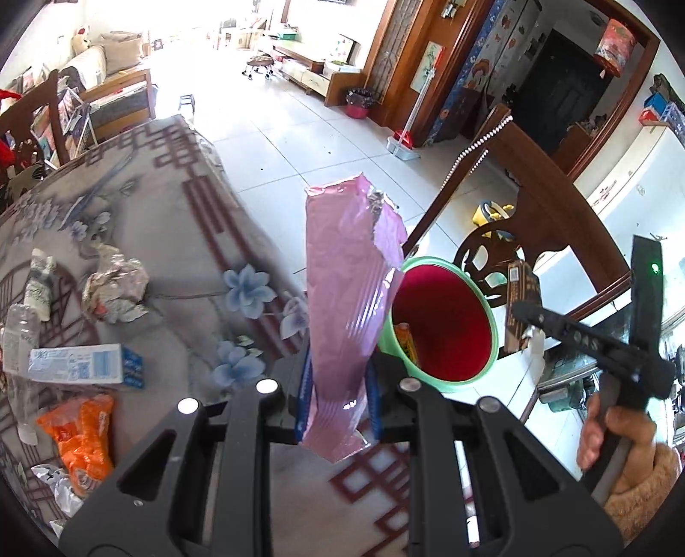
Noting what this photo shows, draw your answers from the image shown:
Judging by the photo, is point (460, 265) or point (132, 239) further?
point (460, 265)

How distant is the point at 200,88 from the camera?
6.547 ft

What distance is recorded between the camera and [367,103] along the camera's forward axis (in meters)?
1.990

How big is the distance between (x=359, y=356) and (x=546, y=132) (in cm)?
386.1

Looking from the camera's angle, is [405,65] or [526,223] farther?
[405,65]

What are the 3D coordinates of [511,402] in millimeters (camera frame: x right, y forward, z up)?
(914, 1055, -716)

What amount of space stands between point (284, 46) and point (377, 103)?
151.4 cm

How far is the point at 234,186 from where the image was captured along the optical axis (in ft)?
4.435

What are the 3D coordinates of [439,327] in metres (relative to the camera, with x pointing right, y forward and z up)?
(0.228, 0.571, -0.135)

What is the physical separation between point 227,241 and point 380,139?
2.064 m

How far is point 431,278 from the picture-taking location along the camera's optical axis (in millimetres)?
504

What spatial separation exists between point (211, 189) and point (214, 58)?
419.5cm

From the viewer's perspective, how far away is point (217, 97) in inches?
75.91

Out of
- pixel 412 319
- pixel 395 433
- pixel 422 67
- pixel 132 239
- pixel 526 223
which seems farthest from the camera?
pixel 422 67

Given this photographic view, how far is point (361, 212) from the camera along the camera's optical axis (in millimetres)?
89

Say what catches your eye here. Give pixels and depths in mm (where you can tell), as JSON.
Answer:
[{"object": "orange packet", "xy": [84, 433]}, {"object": "toothpaste box", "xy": [86, 364]}, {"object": "glossy pink wrapper", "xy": [347, 309], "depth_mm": 88}]

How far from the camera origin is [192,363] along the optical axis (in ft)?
0.714

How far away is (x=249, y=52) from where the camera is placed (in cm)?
294.9
